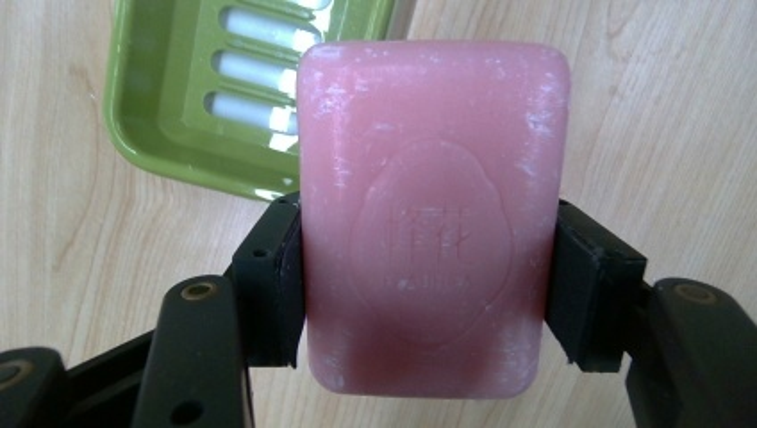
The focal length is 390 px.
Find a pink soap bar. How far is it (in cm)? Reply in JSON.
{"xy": [432, 120], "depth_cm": 6.4}
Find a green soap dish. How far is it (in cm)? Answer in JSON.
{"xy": [200, 109], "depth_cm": 16.4}
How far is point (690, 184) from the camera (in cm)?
18.0
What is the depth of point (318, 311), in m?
0.075
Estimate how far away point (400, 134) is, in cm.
6.5
